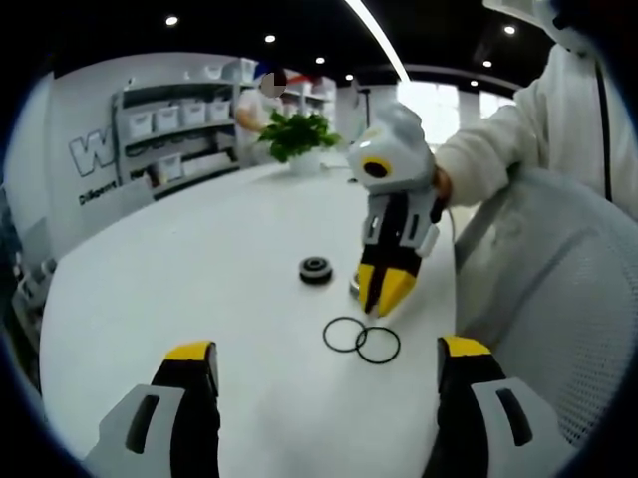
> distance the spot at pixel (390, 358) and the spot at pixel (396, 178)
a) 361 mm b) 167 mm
b) 167 mm
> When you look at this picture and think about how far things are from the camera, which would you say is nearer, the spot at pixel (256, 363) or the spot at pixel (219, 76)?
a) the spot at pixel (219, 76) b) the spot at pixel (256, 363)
b) the spot at pixel (256, 363)
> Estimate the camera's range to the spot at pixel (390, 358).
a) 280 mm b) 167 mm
b) 167 mm
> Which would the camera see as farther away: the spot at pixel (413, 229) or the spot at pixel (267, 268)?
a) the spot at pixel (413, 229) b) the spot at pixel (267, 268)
b) the spot at pixel (267, 268)
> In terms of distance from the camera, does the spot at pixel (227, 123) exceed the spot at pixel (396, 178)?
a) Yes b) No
a) Yes
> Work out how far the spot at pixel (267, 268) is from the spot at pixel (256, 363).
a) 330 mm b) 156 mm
b) 156 mm
